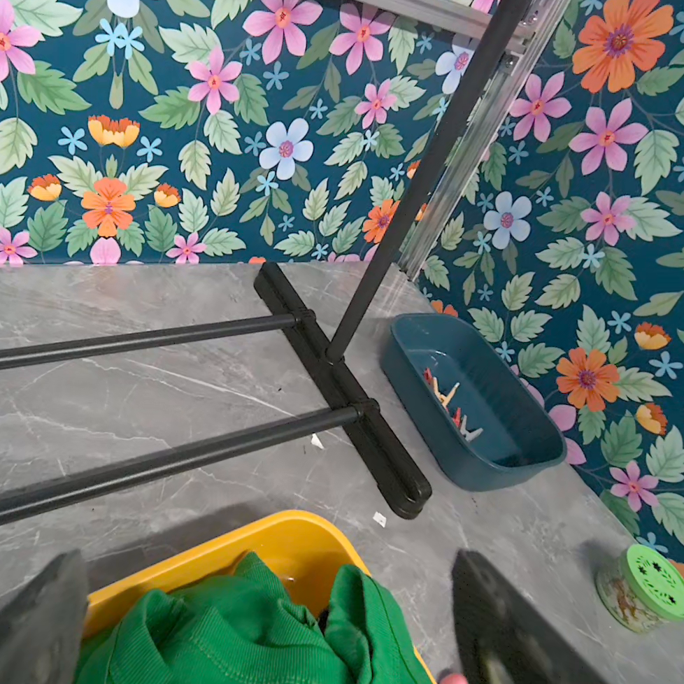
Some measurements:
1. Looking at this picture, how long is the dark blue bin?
26.2 cm
